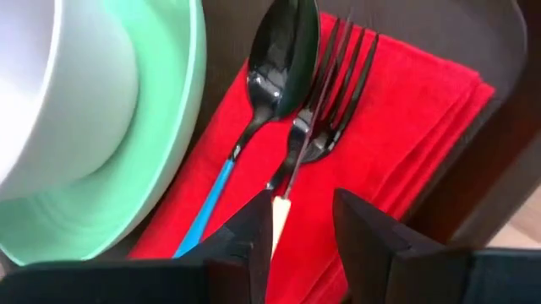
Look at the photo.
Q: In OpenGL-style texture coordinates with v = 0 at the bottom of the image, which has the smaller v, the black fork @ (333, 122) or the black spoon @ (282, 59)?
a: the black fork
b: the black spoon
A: a
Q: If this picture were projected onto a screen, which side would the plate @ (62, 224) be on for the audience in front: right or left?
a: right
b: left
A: b
